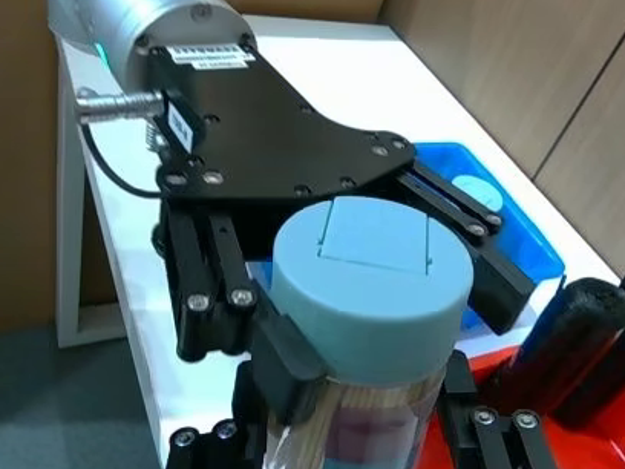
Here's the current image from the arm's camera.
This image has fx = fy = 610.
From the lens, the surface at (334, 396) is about 132 mm away.
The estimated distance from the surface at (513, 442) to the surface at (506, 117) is 673 mm.
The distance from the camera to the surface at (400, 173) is 197 mm.
